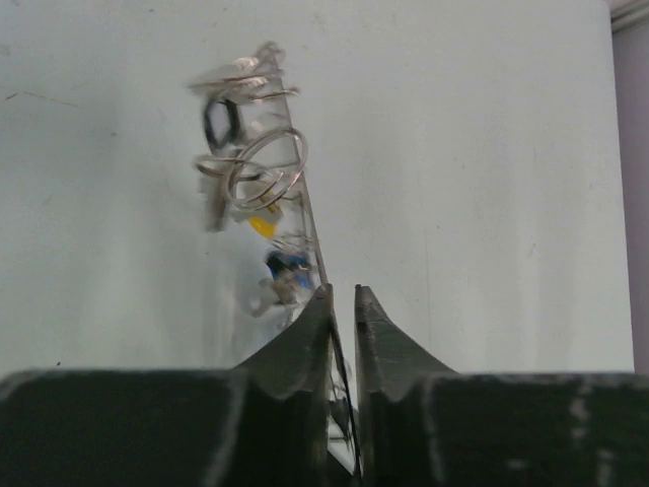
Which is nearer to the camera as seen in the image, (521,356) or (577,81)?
(521,356)

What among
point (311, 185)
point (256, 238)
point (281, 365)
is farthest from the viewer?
point (311, 185)

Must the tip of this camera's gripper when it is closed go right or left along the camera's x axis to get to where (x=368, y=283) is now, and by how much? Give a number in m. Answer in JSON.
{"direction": "right", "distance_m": 0.028}

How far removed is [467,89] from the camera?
442mm

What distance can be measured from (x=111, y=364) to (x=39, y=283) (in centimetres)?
5.5

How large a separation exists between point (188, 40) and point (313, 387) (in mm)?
267

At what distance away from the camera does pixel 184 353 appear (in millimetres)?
261

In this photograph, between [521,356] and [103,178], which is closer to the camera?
[103,178]

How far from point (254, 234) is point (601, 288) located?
1.652 ft

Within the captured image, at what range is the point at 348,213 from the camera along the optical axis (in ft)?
1.11

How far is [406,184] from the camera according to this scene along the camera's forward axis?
0.38m

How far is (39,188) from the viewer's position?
0.23m

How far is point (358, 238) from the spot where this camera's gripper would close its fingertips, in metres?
0.20

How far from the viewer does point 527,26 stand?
523 millimetres

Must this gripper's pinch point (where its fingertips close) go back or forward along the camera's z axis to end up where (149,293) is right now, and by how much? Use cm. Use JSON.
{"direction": "forward", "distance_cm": 10.5}

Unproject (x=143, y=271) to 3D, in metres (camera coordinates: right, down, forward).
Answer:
(-0.103, 0.016, 0.254)

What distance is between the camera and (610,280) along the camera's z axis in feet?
1.91

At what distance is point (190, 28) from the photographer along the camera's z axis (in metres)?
0.28

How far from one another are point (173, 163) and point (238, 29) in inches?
4.30

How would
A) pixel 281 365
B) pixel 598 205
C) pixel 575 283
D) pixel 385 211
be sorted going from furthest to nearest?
pixel 598 205, pixel 575 283, pixel 385 211, pixel 281 365

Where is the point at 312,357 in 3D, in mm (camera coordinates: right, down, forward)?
(-2, 23, 89)

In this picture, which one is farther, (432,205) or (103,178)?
(432,205)

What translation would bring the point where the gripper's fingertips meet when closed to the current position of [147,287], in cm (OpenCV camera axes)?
(-10.7, 0.6, 10.5)

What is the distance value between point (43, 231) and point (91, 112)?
0.07 m

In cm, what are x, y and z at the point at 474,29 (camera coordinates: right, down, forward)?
(16.2, -23.0, 45.9)

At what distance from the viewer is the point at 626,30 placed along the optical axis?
70.4cm

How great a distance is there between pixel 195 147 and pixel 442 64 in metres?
0.27
